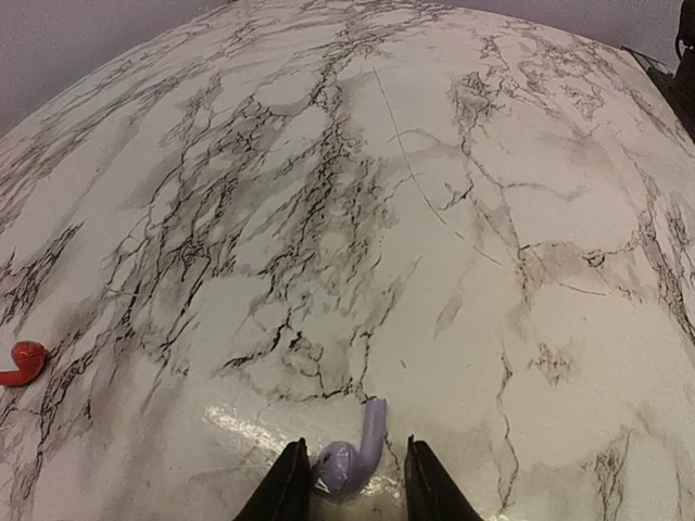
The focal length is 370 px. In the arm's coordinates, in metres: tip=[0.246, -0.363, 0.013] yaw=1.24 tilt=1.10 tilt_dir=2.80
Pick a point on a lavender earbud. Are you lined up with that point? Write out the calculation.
Lavender earbud: pixel (343, 469)
Going straight down, the gripper lands at: (357, 460)
Offset right in the picture: about -0.004 m
Offset up in the picture: about -0.003 m
Picture right, in the arm's axes = (cos(yaw), sin(yaw)) = (cos(1.24), sin(1.24)) = (0.325, 0.946)
Picture up, in the arm's axes = (-sin(yaw), cos(yaw)) = (-0.946, 0.325)
Move = offset right * picture right + offset up * picture up = -0.004 * (0.325, 0.946) + (-0.003) * (-0.946, 0.325) = (0.002, -0.005) m
New position = tip + move = (0.246, -0.363) + (0.002, -0.005) = (0.248, -0.368) m
Distance to move = sqrt(0.002^2 + (-0.005)^2) = 0.005 m
Lined up (within 0.02 m)? 0.005 < 0.02, so yes
